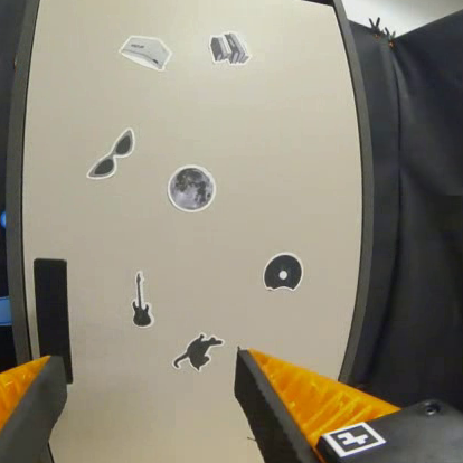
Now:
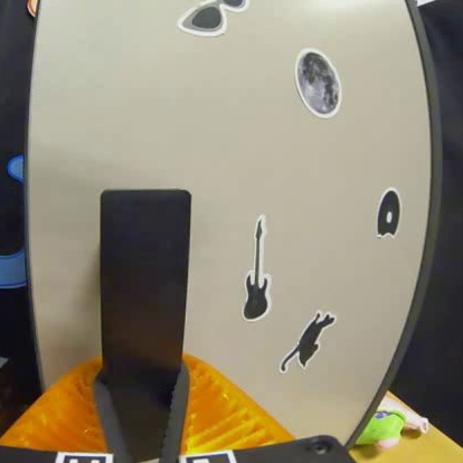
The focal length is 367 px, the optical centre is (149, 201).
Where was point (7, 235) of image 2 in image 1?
out of view
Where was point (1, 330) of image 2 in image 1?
out of view
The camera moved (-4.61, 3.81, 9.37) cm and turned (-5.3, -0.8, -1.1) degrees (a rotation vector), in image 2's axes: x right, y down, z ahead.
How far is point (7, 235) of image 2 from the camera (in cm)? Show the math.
Same point in image 1: out of view, so can't triangulate
Depth ≈ 64.7 cm
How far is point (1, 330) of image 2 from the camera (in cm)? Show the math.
Same point in image 1: out of view, so can't triangulate
Depth ≈ 65.8 cm
